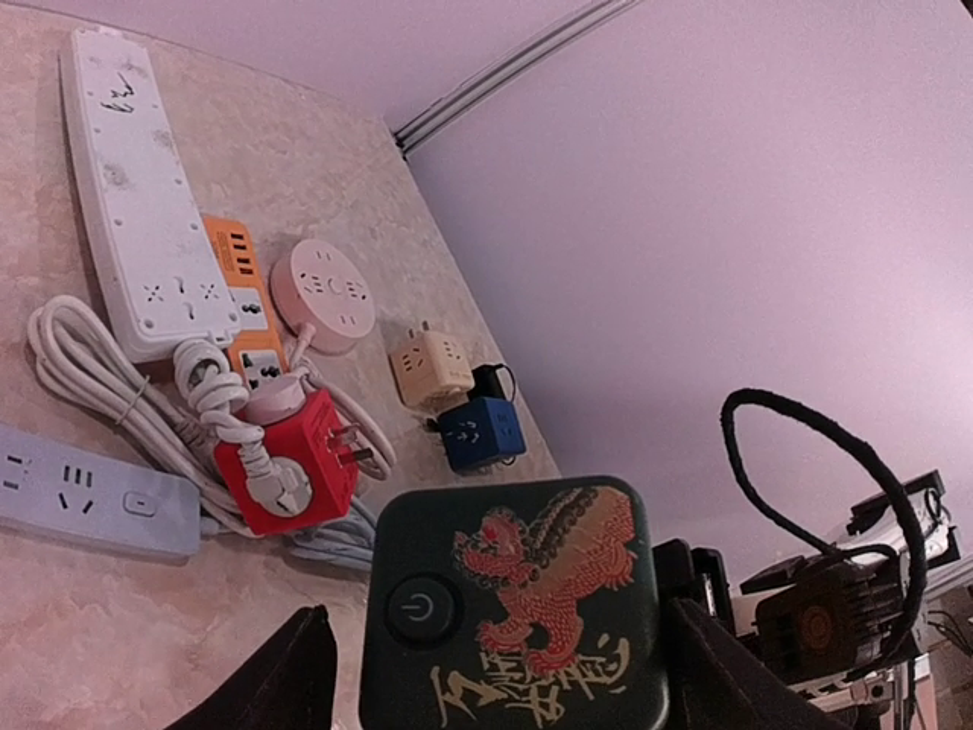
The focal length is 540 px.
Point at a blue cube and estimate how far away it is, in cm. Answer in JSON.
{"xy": [481, 432], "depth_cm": 51.8}
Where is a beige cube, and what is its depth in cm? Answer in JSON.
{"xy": [431, 365], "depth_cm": 49.6}
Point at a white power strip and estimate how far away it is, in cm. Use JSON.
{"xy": [163, 285], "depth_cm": 27.1}
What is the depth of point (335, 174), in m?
0.590
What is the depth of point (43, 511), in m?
0.182
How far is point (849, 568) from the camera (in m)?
0.134
